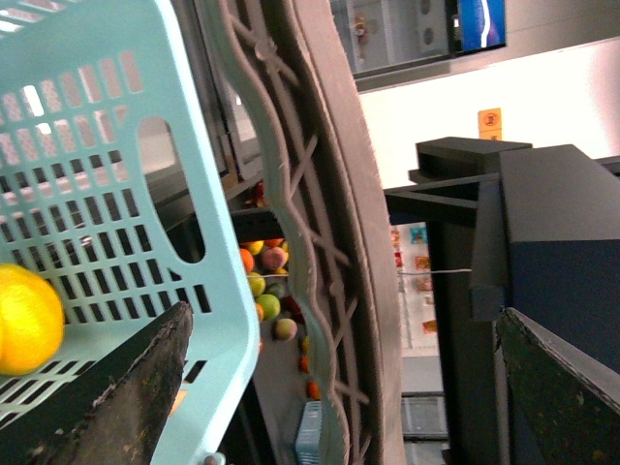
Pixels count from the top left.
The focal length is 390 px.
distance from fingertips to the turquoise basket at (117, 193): 24.2 cm
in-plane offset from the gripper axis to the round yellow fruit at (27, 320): 20.4 cm left, 11.3 cm down
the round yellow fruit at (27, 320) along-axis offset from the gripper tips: 12.3 cm
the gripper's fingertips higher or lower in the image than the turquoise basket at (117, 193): lower
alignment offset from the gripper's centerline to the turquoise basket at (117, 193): 15.0 cm left, 4.5 cm down
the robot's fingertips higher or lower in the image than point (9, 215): lower
